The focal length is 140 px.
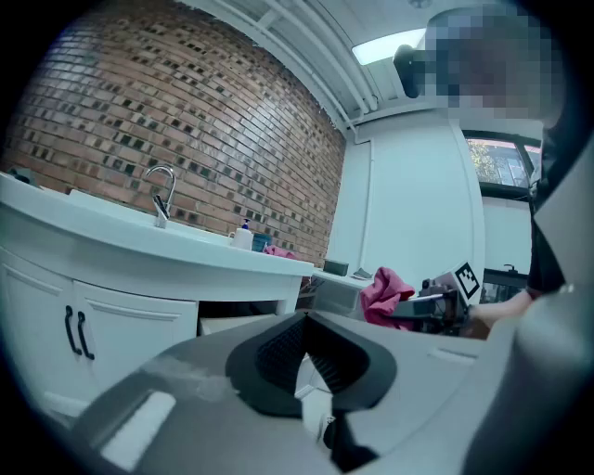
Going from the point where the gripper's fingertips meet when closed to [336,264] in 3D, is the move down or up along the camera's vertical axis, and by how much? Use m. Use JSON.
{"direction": "down", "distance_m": 0.119}

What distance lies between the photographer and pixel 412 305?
156 millimetres

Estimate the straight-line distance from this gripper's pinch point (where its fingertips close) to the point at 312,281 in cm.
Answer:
105.6

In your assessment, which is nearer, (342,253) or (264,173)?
(264,173)

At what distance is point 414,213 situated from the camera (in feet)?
3.244

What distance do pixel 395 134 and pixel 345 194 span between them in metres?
0.967

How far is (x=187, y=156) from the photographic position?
533 millimetres

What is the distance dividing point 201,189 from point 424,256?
155.8cm

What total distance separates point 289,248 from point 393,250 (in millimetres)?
874

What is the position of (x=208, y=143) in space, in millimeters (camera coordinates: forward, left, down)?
(594, 498, -525)

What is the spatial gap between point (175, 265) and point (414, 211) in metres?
1.480

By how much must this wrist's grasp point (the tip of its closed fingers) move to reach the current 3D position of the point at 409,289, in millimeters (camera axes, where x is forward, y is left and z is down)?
(47, -142, 16)

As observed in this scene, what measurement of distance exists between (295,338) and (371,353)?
55 millimetres

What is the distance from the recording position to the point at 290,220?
1.068 meters

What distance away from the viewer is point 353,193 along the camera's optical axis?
55.47 inches

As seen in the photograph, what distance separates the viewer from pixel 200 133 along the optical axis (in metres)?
0.552

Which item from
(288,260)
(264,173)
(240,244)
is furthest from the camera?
(264,173)

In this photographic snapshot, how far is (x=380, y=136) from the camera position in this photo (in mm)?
1306

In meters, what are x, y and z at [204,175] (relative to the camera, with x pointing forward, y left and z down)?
(0.617, 0.501, -0.336)

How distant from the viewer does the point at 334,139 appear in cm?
140.1

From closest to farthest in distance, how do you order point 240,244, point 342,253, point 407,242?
1. point 240,244
2. point 407,242
3. point 342,253

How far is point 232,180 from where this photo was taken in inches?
28.68

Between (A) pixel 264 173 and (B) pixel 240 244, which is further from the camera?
(A) pixel 264 173

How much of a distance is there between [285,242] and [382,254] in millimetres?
827

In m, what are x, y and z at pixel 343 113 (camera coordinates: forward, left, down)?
(1.273, -0.513, -1.477)

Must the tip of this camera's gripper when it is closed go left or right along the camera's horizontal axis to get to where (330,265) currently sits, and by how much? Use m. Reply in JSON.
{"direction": "right", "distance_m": 0.205}

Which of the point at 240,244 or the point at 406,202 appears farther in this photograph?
the point at 406,202
